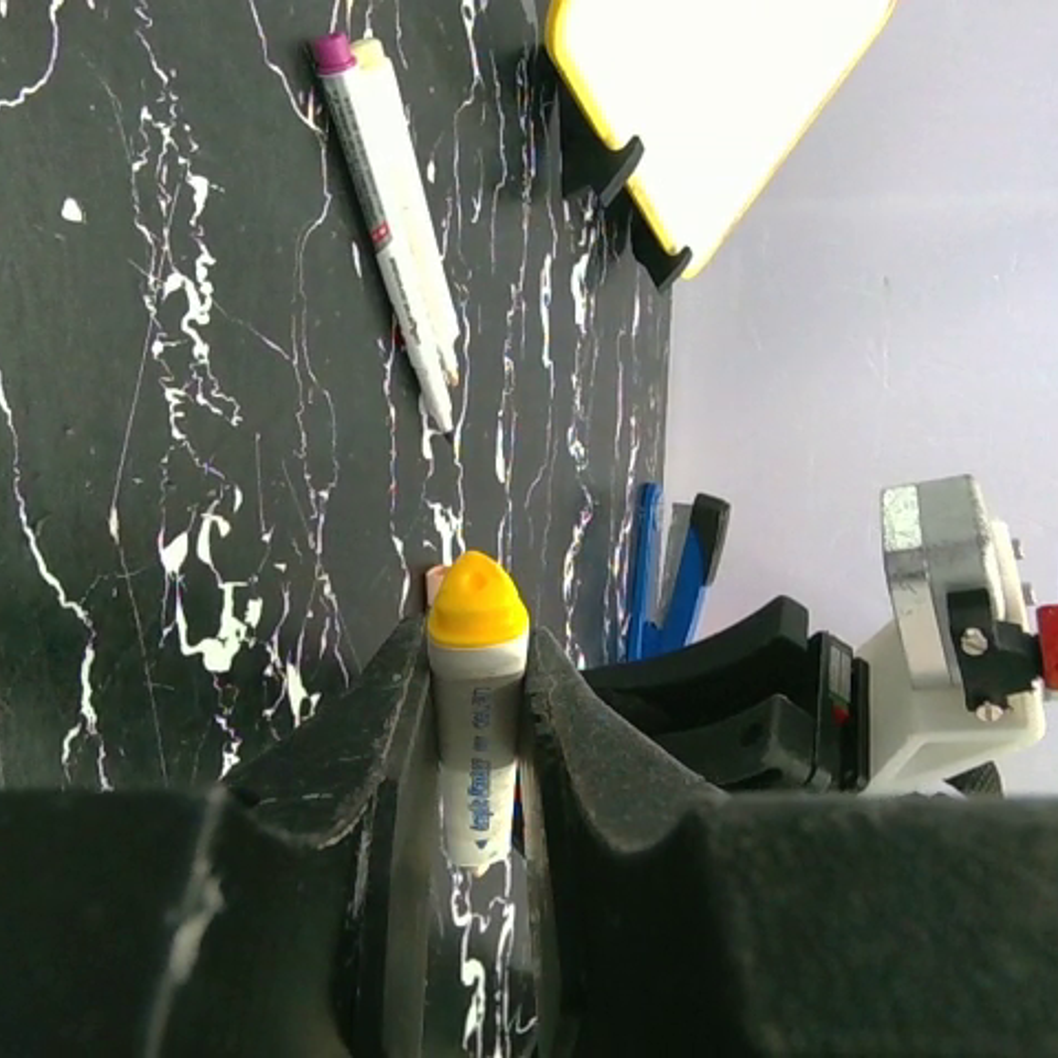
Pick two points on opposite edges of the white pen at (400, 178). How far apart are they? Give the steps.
Actual size ≈ 11.2 cm
Edge pixels: (366, 41), (453, 385)
Size in pixels = √((453 − 366)² + (385 − 41)²) = 355 px
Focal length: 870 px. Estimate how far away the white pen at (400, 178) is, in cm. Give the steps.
Depth = focal length × actual size ÷ size in pixels = 870 × 11.2 ÷ 355 = 27.4 cm
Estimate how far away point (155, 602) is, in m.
0.191
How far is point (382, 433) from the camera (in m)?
0.278
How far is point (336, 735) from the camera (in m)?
0.094
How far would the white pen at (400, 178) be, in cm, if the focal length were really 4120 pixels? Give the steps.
Depth = focal length × actual size ÷ size in pixels = 4120 × 11.2 ÷ 355 = 130.0 cm
